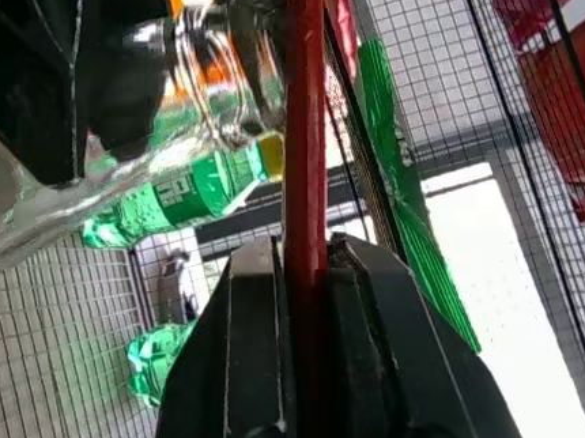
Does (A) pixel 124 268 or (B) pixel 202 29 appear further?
(A) pixel 124 268

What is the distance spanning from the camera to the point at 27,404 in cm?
26.1

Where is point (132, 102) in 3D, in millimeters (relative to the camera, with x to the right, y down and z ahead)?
(-28, -21, 93)

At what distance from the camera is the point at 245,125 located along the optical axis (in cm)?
10.3

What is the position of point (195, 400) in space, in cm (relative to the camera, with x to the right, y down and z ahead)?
(-1.1, 2.0, 6.0)

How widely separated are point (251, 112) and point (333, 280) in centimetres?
4.0

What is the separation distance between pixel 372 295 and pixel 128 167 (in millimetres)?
56

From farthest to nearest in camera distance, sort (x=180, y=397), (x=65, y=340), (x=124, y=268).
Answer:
(x=124, y=268) → (x=65, y=340) → (x=180, y=397)

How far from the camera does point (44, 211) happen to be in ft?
0.339

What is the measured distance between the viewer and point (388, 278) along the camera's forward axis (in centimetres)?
7.4

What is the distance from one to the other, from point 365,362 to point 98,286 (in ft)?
1.160

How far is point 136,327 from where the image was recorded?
0.428 metres

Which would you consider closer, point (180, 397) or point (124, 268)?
point (180, 397)

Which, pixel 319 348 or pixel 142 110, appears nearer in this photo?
pixel 319 348

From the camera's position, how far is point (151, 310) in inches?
18.37

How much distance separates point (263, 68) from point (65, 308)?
0.940 ft

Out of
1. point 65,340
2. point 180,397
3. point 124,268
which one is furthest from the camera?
point 124,268

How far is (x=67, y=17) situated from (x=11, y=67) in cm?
1.1

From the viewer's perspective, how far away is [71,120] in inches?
3.03

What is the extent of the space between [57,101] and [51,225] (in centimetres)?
4.1

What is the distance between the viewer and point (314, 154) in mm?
83

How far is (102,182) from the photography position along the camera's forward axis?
0.339 ft

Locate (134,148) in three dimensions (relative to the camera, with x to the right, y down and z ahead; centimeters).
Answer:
(-3.0, -1.3, 9.9)
